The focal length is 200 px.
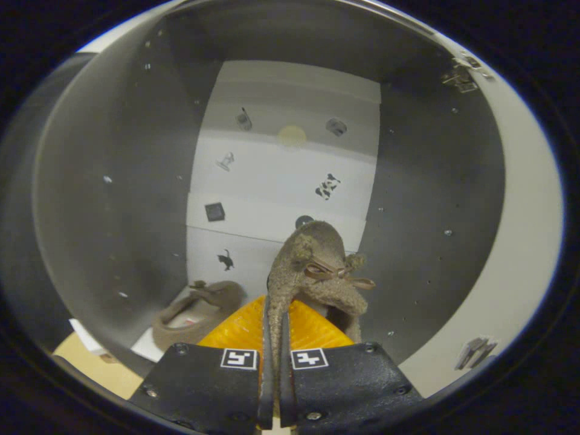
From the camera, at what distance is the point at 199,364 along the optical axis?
1.97 inches

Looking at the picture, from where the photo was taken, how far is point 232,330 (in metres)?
0.09

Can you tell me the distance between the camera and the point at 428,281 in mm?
162

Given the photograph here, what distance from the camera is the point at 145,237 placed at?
236 millimetres

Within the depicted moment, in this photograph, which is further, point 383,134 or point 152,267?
point 383,134

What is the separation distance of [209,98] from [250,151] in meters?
0.17

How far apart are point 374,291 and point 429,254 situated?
123mm

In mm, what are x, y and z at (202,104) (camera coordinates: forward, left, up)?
(298, 164, 258)

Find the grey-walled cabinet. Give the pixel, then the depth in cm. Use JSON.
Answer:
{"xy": [122, 199], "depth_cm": 17.6}

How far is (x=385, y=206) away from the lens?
29.3 cm

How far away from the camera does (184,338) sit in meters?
0.18

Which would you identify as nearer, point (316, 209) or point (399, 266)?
point (399, 266)

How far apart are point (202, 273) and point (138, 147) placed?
31.3 cm

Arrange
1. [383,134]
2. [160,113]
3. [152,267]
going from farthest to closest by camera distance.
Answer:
1. [383,134]
2. [152,267]
3. [160,113]

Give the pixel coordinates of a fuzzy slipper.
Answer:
(312, 272)

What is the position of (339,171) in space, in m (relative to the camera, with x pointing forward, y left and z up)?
(0.344, -0.090, 0.096)

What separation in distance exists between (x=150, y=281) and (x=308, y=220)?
11.94 inches

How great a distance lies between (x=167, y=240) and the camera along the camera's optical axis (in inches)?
11.71

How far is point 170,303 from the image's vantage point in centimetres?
30.9
